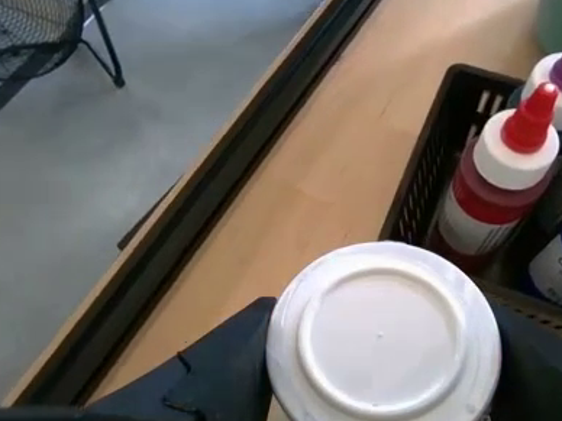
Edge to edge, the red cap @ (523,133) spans 1.2 cm.
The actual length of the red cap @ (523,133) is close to 2.6 cm.
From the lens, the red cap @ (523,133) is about 15.9 cm away.
